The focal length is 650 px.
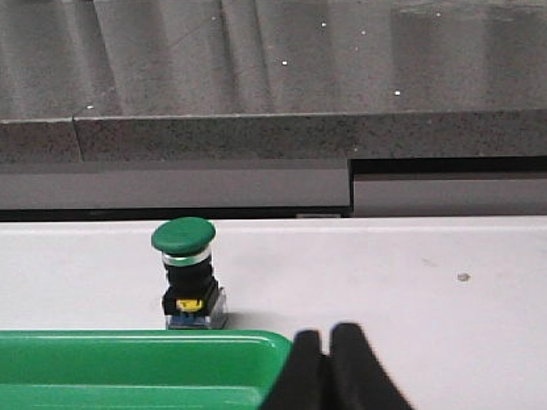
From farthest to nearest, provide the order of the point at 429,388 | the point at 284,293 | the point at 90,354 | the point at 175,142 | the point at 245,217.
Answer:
the point at 245,217, the point at 175,142, the point at 284,293, the point at 90,354, the point at 429,388

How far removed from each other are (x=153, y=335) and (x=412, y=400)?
15.5 cm

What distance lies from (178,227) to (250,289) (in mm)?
94

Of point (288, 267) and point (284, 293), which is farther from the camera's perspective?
point (288, 267)

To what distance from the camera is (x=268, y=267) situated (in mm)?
499

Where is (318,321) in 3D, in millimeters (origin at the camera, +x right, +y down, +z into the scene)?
(30, 78, 432)

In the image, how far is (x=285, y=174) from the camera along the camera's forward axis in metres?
0.553

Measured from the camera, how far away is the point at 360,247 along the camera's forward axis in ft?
1.676

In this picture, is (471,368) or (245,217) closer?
(471,368)

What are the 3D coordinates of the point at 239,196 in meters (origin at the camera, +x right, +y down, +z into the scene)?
(-0.029, -0.008, 0.571)

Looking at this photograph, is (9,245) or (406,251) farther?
(9,245)

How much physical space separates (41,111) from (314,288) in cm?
28.8

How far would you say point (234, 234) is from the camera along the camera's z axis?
0.550 meters

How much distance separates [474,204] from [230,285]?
0.219m

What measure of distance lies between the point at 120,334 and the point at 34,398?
0.194ft

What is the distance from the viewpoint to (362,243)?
51.7 cm

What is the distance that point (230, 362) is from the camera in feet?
1.250

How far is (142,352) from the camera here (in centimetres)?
38.9

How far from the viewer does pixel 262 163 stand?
0.545 meters

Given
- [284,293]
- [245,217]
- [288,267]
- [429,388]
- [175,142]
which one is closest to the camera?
[429,388]

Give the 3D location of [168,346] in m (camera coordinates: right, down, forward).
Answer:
(-0.061, 0.083, 0.386)

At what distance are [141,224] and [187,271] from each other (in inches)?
7.88

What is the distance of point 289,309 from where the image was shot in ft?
1.468
